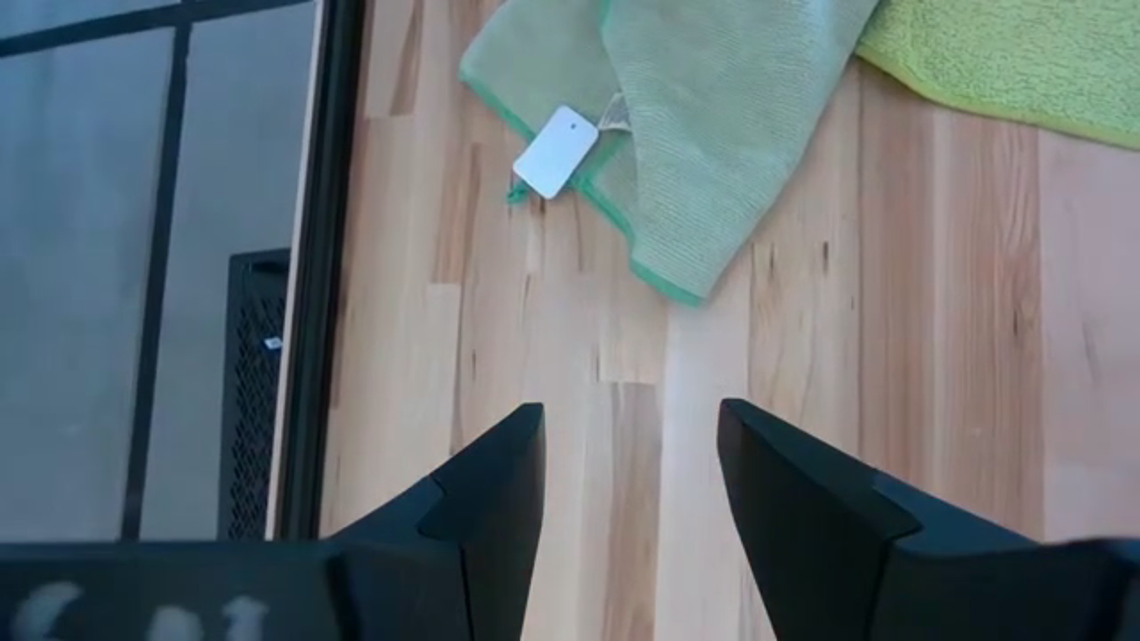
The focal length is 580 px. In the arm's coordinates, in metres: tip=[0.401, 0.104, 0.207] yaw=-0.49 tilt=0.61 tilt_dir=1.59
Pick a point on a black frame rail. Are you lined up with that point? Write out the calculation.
Black frame rail: at (330, 267)
Where the gripper would land if lowered vertically: (727, 428)
Error right in the picture ≈ -0.252 m
Error up in the picture ≈ 0.108 m
Picture right, in the arm's axes = (cos(yaw), sin(yaw)) = (cos(-0.49), sin(-0.49)) = (0.882, -0.471)
Picture up, in the arm's axes = (-sin(yaw), cos(yaw)) = (0.471, 0.882)
Move = error right * picture right + error up * picture up = -0.252 * (0.882, -0.471) + 0.108 * (0.471, 0.882) = (-0.171, 0.214) m
New position = tip + move = (0.401, 0.104) + (-0.171, 0.214) = (0.230, 0.318) m
Length of the move = sqrt((-0.171)^2 + 0.214^2) = 0.274 m
Lined up (within 0.02 m)? 0.274 >= 0.02, so no
